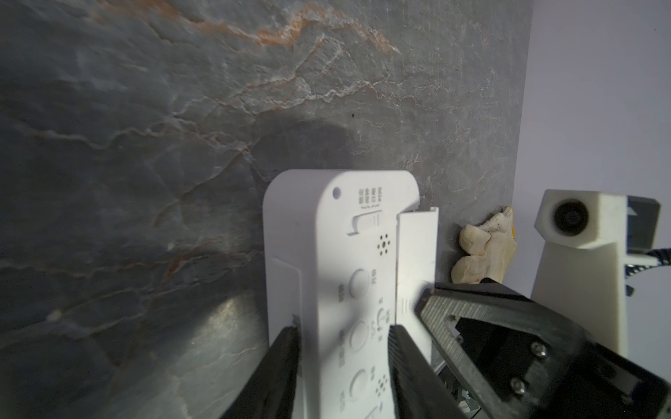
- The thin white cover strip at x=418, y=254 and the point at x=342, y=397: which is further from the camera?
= thin white cover strip at x=418, y=254
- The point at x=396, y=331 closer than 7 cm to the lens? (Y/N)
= N
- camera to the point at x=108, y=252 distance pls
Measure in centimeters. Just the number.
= 8.0
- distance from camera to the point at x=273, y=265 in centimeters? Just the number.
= 10.7
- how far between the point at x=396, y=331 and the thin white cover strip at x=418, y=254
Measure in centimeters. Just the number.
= 4.6
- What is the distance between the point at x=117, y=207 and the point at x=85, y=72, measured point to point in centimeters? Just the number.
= 4.0
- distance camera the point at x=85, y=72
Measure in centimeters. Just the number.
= 7.3
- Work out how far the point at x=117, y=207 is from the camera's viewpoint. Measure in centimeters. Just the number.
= 8.0
